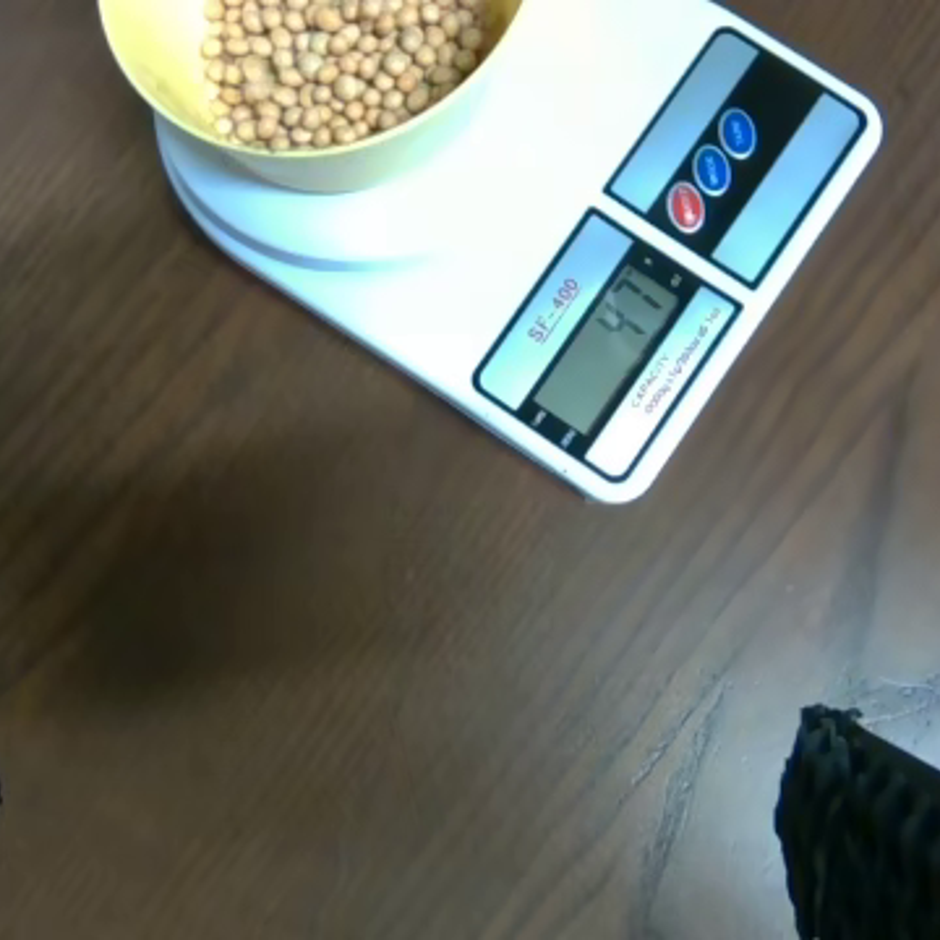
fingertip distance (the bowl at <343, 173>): 17.8 centimetres
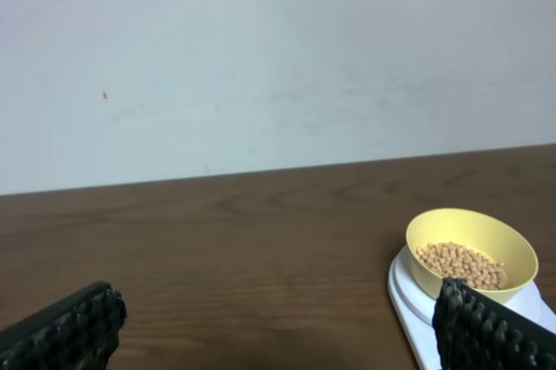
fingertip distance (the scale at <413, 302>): 28.8 centimetres
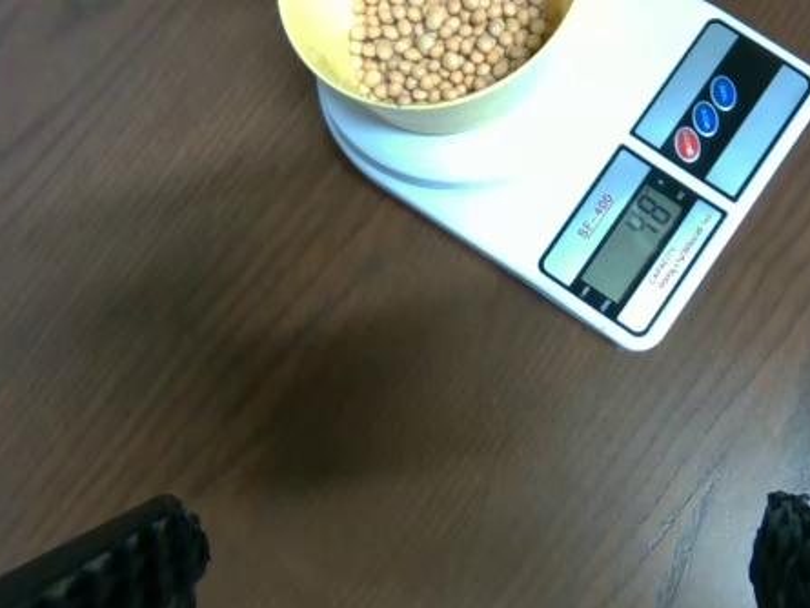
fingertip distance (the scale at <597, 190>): 19.5 centimetres
